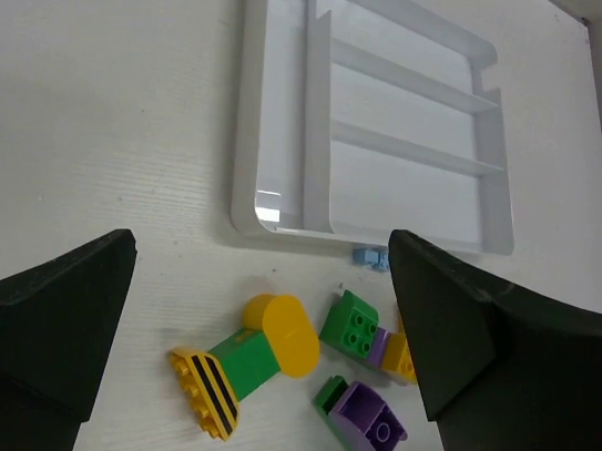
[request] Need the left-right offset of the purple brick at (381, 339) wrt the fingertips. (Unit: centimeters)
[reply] right by 9.0cm
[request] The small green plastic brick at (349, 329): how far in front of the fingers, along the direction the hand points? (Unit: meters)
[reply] 0.052m
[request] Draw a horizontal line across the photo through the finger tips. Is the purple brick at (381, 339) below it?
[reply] yes
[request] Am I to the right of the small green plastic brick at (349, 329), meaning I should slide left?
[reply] no
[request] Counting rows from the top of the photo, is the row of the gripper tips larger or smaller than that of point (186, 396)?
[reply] smaller
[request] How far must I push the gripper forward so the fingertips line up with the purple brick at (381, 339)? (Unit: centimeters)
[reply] 5.2cm
